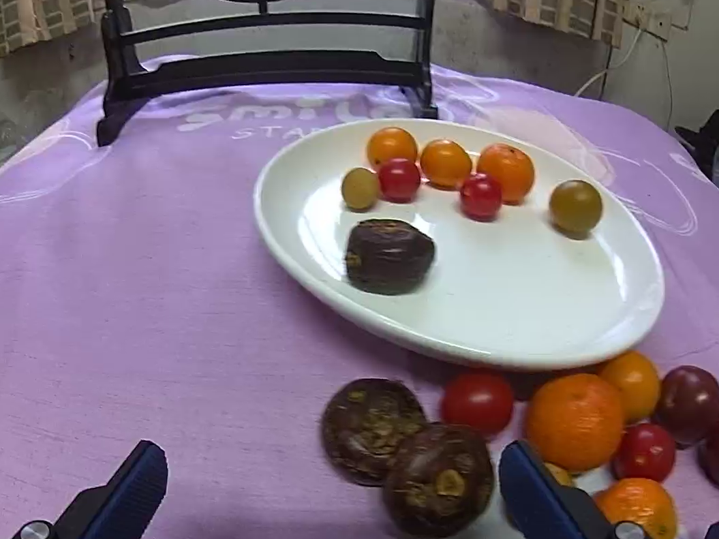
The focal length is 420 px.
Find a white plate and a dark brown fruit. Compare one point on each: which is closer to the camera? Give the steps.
White plate: at (510, 292), depth ≈ 21.8 cm
Dark brown fruit: at (370, 416), depth ≈ 15.3 cm
Comparison: 15.3 < 21.8
Closer to the camera: dark brown fruit
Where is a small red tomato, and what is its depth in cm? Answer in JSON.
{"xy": [480, 194], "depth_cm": 24.8}
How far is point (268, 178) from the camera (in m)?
0.239
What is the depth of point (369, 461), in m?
0.145
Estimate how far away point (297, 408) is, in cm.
17.6
